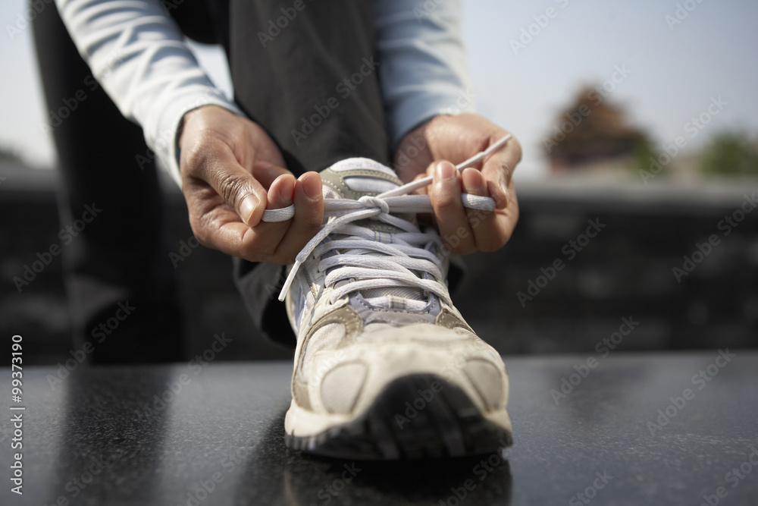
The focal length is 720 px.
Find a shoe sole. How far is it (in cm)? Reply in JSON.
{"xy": [412, 426], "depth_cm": 30.5}
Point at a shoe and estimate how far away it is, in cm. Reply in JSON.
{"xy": [385, 334], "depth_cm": 34.5}
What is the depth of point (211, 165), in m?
0.433
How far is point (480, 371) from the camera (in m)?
0.334
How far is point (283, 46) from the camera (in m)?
0.507
